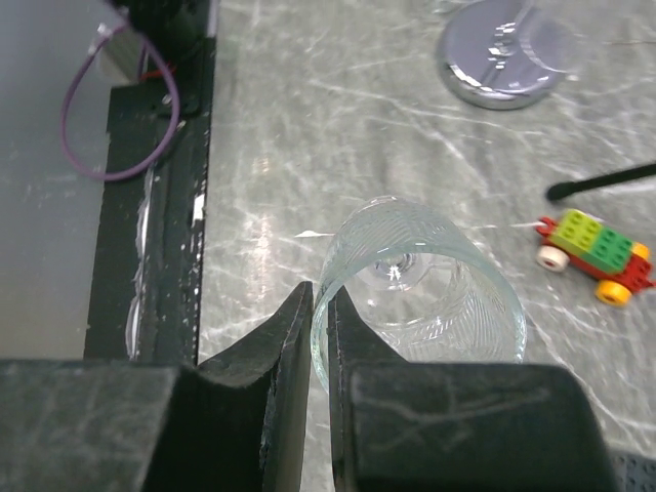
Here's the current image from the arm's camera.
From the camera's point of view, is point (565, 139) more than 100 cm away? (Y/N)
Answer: N.
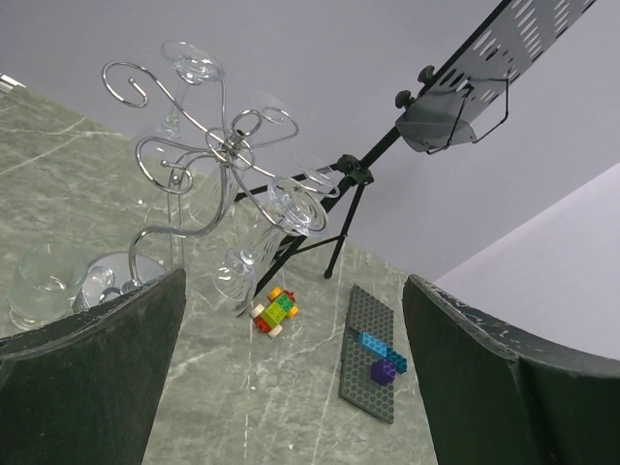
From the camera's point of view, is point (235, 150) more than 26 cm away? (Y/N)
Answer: Y.
